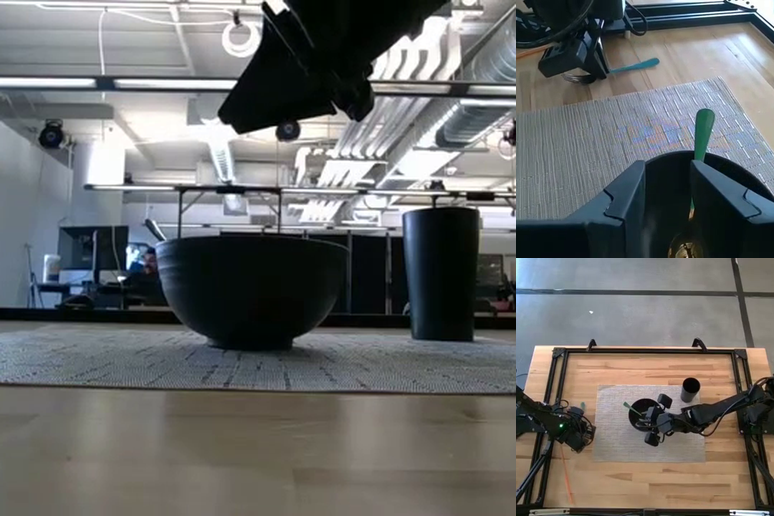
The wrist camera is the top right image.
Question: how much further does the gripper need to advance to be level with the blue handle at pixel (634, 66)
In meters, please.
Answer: 0.330

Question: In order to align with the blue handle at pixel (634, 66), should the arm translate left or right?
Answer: left

